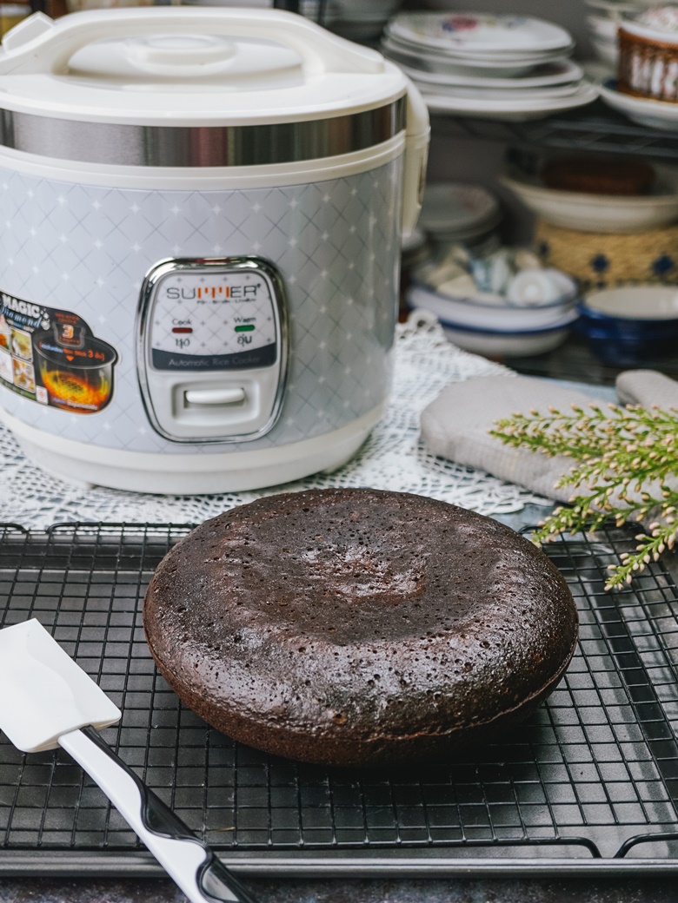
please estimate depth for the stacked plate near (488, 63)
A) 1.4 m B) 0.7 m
A
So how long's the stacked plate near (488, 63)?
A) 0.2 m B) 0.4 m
A
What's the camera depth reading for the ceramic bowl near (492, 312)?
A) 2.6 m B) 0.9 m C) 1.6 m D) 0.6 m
C
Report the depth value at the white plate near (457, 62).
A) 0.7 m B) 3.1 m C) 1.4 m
C
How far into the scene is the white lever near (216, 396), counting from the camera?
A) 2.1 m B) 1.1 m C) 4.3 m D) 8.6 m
B
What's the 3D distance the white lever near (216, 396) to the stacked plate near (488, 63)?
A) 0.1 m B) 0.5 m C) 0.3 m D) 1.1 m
B
